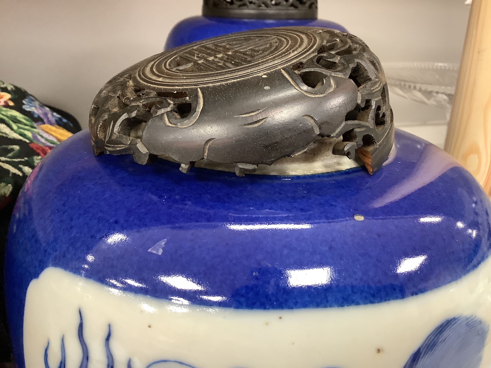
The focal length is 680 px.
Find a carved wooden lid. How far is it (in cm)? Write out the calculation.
Position in the image: (249, 100)
Endpoints: (92, 113), (386, 90)
Apparent size = sqrt((386 - 92)^2 + (113 - 90)^2) = 295 px
Physical size: about 11.0 cm
Depth = focal length * physical size / apparent size = 680 * 11.0 / 295 = 25.4 cm
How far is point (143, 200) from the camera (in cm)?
24.2
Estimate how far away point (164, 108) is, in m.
0.25
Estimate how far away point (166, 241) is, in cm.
22.7
